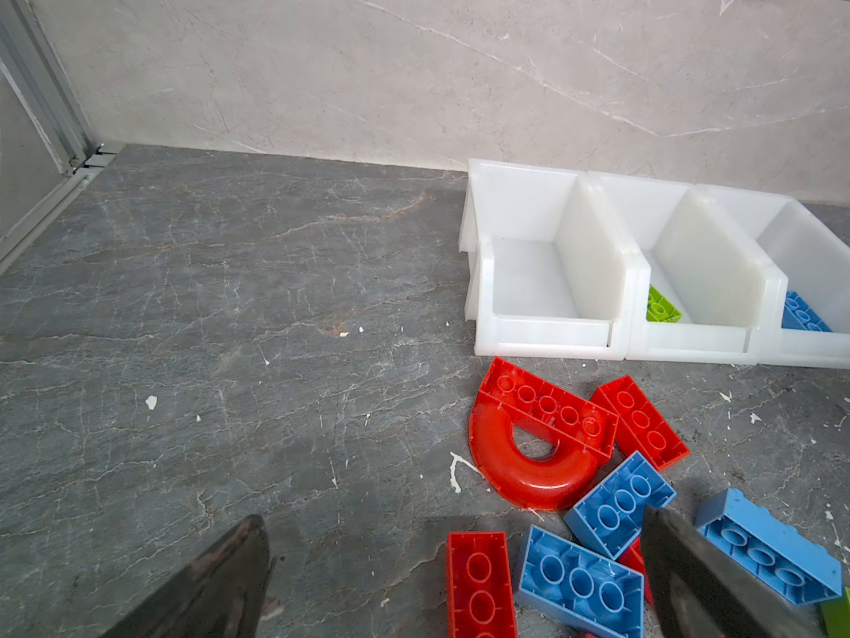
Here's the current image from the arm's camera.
[INFO] the blue lego at pixel (583, 589) alignment move from the gripper axis: Right: 2.6 inches, then down: 4.8 inches
[INFO] L/R of the blue brick at pixel (603, 520) w.r.t. gripper: Right
[INFO] the blue brick at pixel (603, 520) along-axis distance ahead of gripper: 3.7 inches
[INFO] the blue lego at pixel (583, 589) forward separation from the gripper tips along the approach axis: 2.4 inches
